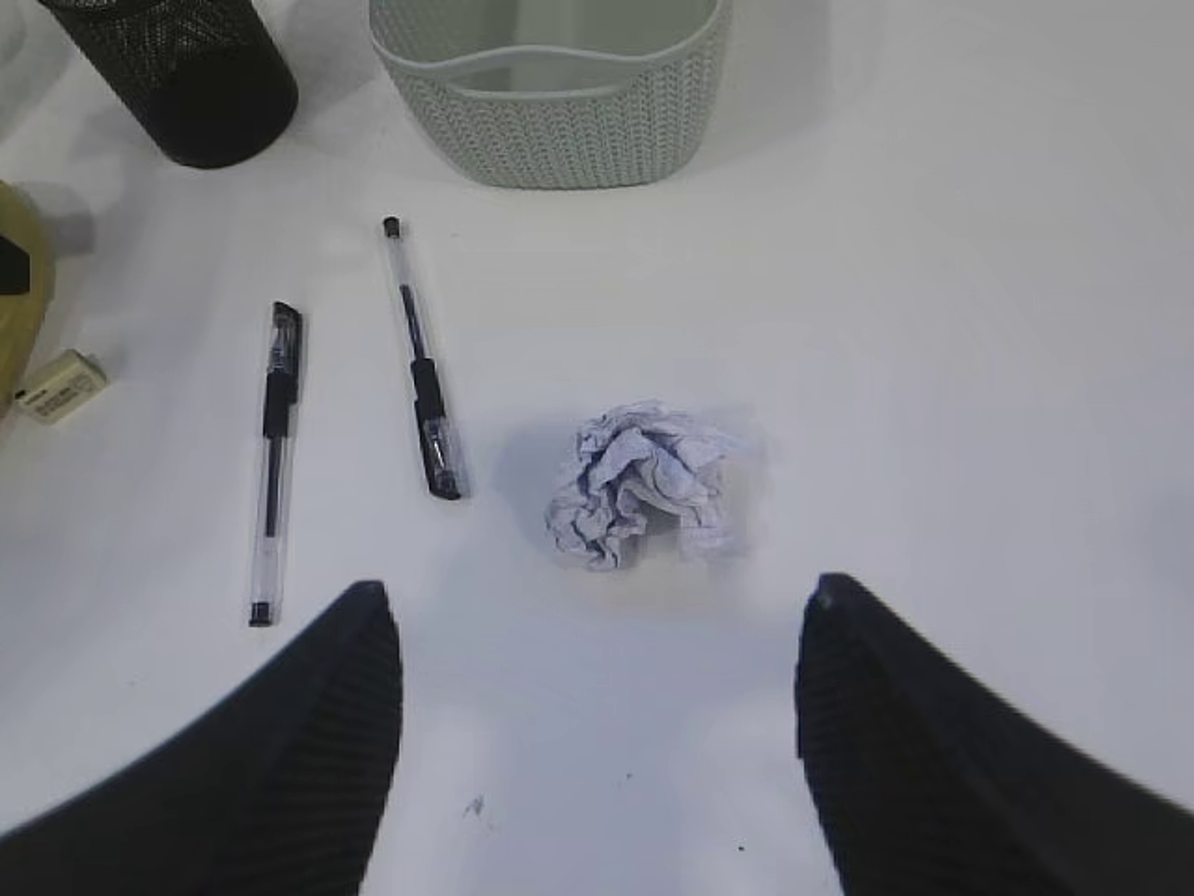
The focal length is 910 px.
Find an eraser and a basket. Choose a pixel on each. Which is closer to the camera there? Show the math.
Eraser: at (64, 383), depth: about 41.2 cm
Basket: at (541, 94), depth: about 36.4 cm
Comparison: 36.4 < 41.2
Closer: basket
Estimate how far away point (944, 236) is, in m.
0.401
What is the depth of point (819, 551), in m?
0.351
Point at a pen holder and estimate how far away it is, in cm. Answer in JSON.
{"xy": [196, 66], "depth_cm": 42.9}
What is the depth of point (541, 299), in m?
0.416
